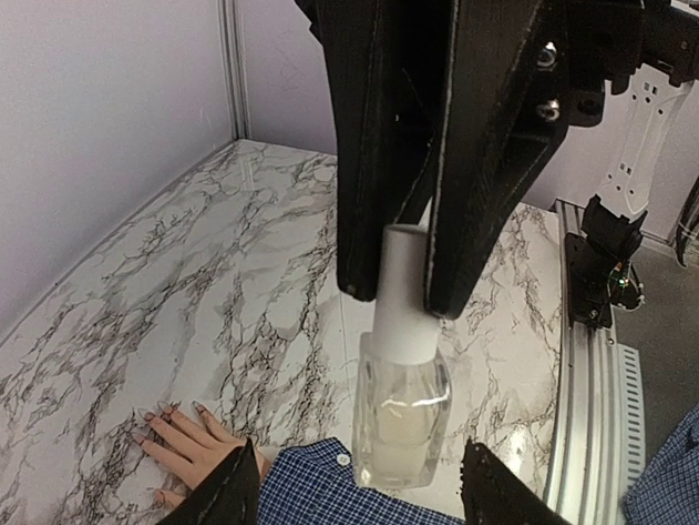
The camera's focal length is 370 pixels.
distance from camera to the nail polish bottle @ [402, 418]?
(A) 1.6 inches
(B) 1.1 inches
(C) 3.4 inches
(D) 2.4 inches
C
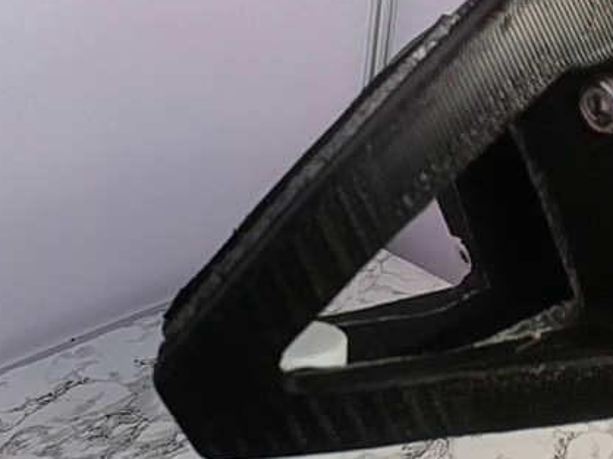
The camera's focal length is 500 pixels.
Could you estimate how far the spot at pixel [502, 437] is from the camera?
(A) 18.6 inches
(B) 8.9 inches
A
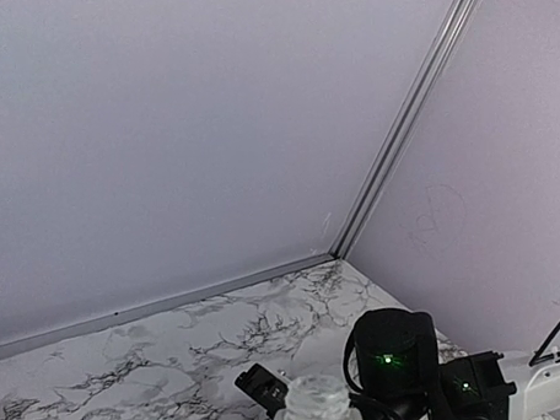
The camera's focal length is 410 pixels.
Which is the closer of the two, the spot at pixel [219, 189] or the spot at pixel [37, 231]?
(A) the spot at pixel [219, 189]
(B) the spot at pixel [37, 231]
B
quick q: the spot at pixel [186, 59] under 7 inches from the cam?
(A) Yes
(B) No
B
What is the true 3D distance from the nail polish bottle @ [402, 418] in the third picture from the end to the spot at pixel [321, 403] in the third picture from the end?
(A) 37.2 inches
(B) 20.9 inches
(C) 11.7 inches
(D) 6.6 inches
C
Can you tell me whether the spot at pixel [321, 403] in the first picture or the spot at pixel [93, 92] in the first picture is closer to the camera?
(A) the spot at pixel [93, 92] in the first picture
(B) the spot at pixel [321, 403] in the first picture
B
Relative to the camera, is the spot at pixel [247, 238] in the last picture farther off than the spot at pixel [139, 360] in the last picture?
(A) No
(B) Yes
B
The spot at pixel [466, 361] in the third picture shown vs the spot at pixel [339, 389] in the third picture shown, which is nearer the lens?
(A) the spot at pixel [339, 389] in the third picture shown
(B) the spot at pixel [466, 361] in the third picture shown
A
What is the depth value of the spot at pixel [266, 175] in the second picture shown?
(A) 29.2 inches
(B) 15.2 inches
A
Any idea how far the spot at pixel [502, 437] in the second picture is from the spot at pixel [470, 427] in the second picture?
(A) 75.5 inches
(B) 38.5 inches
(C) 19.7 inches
C
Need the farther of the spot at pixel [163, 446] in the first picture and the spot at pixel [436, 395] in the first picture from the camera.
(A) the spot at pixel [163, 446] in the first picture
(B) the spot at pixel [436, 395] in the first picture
A
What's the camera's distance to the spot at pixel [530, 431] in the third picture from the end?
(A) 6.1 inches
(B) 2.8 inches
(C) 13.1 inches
C
